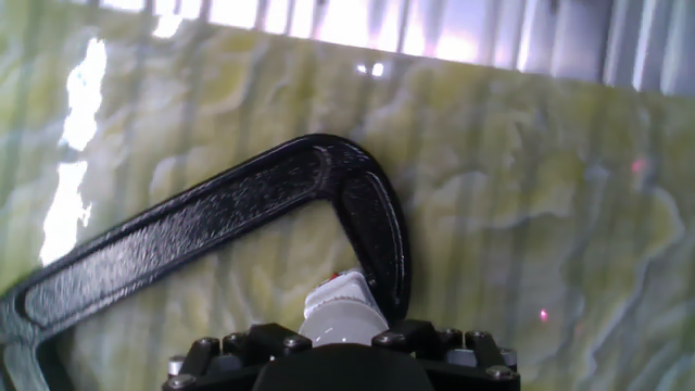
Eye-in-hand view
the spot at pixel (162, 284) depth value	33.9 cm
